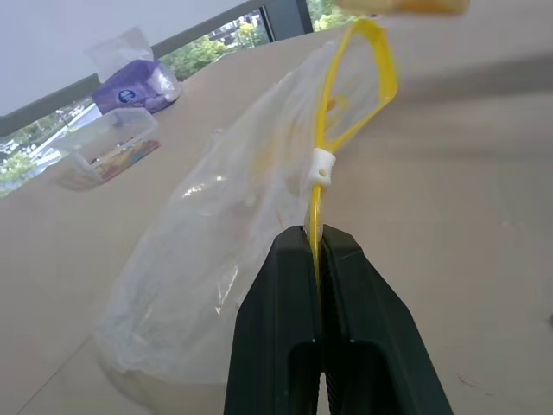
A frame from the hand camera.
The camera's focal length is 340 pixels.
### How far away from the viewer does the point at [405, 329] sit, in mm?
62 mm

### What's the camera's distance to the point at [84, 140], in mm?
446 mm

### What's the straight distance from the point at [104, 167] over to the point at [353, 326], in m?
0.400 m

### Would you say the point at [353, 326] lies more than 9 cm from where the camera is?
no

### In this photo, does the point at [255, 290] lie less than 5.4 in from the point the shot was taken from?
yes

